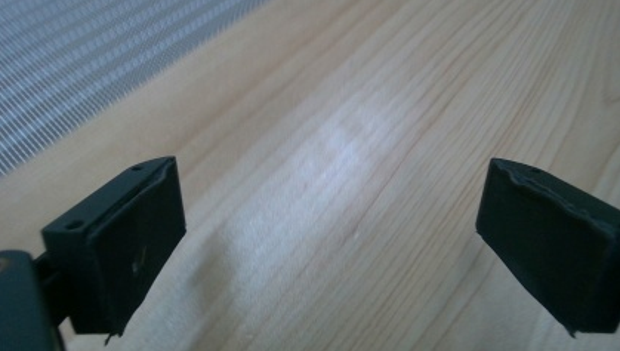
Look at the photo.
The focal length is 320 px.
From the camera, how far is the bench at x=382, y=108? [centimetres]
14.7 centimetres.
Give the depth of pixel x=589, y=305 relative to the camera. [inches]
About 2.5 inches.
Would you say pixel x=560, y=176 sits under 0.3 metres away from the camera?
Yep.
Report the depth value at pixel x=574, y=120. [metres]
It's roughly 0.146 metres from the lens.
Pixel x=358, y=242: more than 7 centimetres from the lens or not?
Yep.
